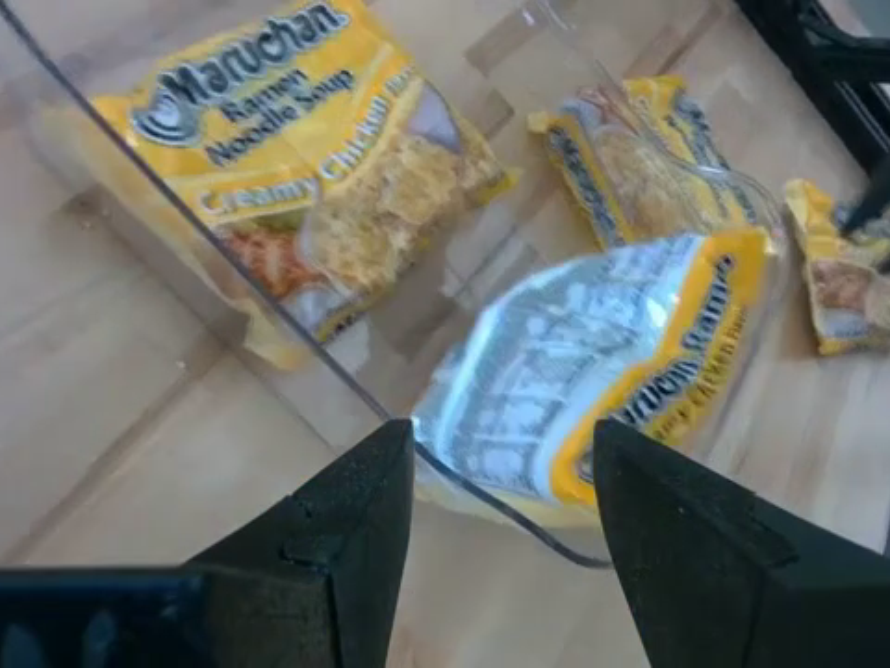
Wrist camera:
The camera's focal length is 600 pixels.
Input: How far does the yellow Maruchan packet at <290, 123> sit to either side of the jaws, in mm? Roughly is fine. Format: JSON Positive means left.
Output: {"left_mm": 69}
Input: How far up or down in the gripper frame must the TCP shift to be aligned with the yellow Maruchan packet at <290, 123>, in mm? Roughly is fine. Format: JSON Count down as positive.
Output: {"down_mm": -55}
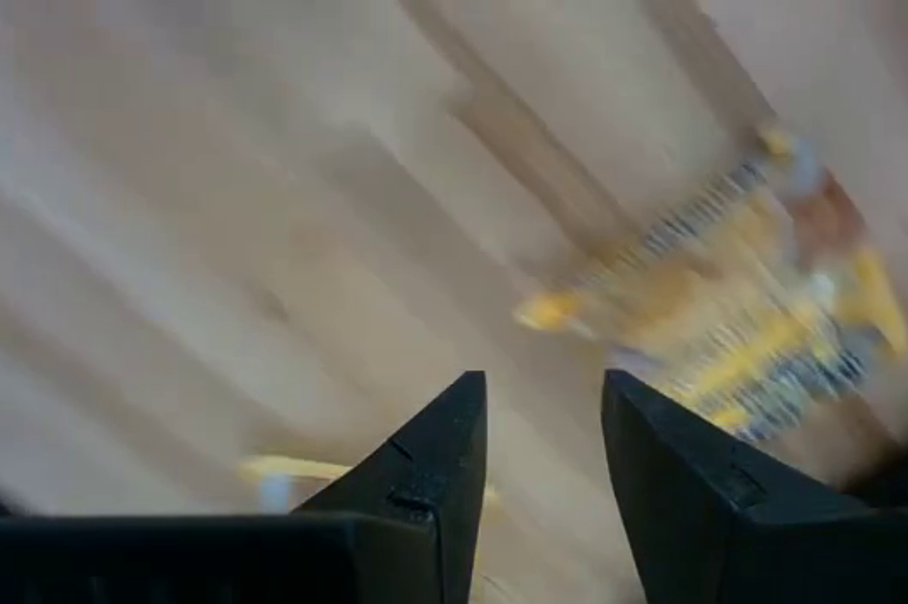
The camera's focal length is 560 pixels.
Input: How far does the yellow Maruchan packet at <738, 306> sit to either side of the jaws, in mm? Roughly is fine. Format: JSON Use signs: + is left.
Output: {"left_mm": -84}
